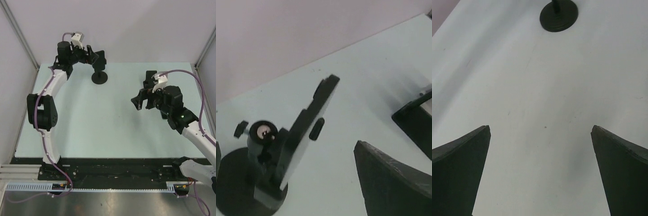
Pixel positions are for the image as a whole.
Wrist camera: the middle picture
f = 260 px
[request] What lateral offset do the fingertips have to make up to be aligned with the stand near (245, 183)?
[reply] 0.062 metres to the left.
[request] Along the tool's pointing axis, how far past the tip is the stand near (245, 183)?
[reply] Roughly 0.072 metres.
